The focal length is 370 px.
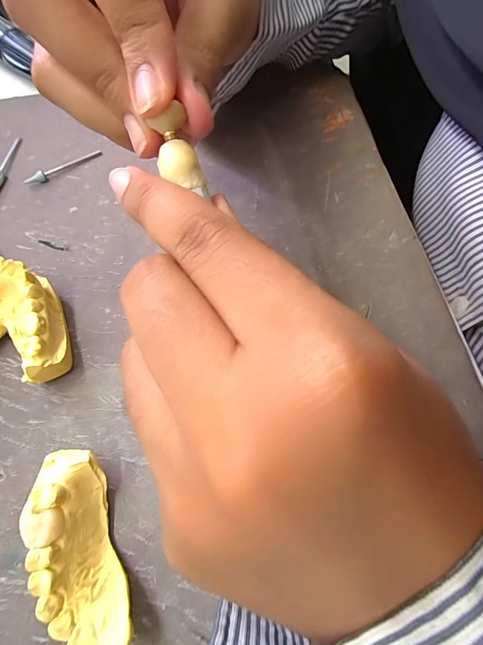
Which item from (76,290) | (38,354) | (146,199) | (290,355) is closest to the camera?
(290,355)

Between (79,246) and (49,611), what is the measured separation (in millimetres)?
164

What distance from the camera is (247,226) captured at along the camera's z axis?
0.694 ft

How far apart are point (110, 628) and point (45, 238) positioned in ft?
0.60

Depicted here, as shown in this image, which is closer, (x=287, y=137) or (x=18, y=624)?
(x=18, y=624)

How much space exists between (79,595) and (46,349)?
9.6 cm

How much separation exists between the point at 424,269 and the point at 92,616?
211 millimetres

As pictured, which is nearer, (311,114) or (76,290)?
(76,290)

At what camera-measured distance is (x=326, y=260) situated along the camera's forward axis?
0.20 m

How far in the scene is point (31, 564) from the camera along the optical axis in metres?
0.13

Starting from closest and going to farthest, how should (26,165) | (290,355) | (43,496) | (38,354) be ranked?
(290,355) < (43,496) < (38,354) < (26,165)

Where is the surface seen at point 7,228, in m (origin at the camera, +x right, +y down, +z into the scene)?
(-0.137, -0.056, 0.210)

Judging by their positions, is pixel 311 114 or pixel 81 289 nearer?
pixel 81 289

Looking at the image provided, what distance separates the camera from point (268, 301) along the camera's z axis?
0.07m

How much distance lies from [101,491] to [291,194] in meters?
0.18

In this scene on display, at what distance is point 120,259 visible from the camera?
0.20 metres

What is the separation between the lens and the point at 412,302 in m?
0.20

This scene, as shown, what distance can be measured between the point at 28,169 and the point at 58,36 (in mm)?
156

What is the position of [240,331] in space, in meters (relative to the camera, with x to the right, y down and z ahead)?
(0.000, 0.002, 0.070)

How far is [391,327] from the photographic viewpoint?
0.19 m

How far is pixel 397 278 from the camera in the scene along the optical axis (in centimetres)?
19.9

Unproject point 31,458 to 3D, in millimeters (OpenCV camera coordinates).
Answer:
(-96, 61, 168)

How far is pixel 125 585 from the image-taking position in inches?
5.61
